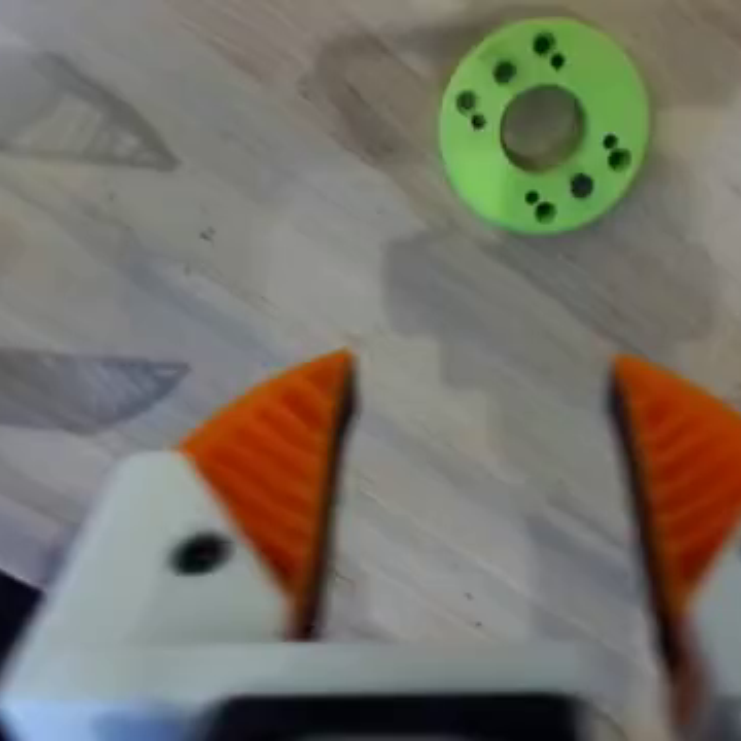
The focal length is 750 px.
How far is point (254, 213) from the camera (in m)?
0.350
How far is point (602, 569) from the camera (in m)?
0.421
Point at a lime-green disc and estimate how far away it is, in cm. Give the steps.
Position in the image: (544, 52)
Opposite edges: (439, 126), (649, 126)
Apparent size = 649 − 439 = 210 px
Actual size ≈ 8.8 cm
Depth = focal length × actual size / apparent size = 750 × 8.8 / 210 = 31.4 cm
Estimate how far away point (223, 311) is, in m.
0.368
